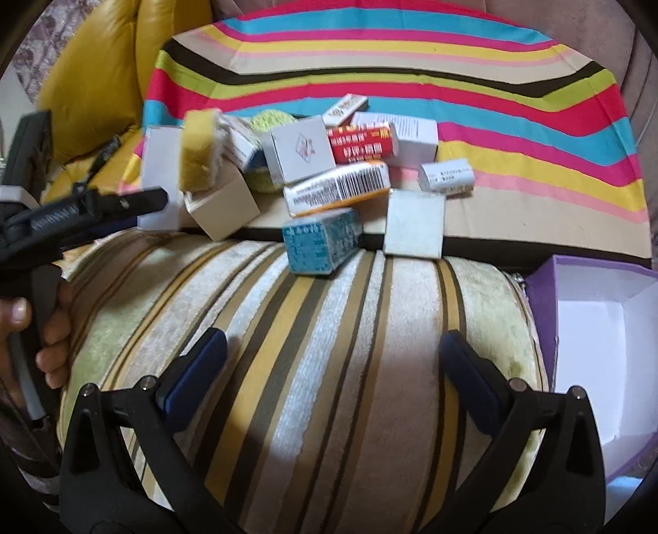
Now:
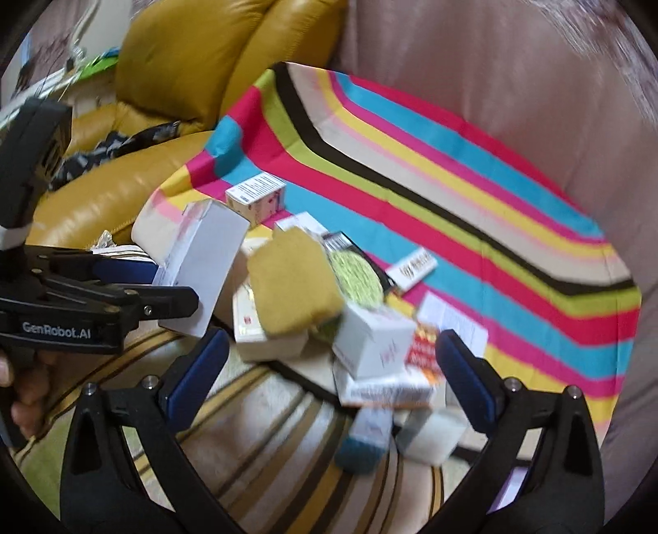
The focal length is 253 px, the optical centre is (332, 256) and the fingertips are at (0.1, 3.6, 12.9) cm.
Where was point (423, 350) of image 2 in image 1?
[350, 141]
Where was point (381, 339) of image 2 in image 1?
[284, 133]
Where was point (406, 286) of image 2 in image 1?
[338, 122]
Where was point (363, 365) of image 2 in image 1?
[286, 167]
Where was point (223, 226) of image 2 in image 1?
[162, 140]
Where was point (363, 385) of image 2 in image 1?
[300, 188]
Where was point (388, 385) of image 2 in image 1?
[325, 179]
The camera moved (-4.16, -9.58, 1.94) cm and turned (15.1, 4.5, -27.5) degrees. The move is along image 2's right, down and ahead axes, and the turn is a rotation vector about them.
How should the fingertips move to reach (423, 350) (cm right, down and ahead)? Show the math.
Match in image 1: (350, 141)
Lens distortion: too large to triangulate
Depth by eye ≈ 16.9 cm
Right of the camera ≈ 6.7 cm
Down from the camera ≈ 7.0 cm
From the fingertips = (right, down, depth) − fingertips = (6.7, 7.0, 16.9) − (0.1, 3.6, 12.9) = (6.6, 3.4, 4.0) cm
Is that point where the fingertips would close? no
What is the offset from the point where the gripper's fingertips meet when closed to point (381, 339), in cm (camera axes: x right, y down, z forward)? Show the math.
Match in image 1: (284, 133)
Lens distortion: too large to triangulate
Depth by eye ≈ 14.6 cm
Right of the camera ≈ 3.0 cm
Down from the camera ≈ 5.1 cm
From the fingertips = (right, down, depth) − fingertips = (3.0, 5.1, 14.6) − (0.1, 3.6, 12.9) = (2.9, 1.5, 1.7) cm
Is that point where the fingertips would close? maybe
